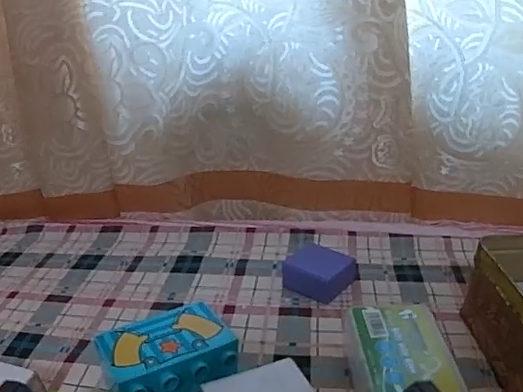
* **the small purple block measured width:** 46 millimetres
* **the small purple block z distance from camera:** 281 millimetres
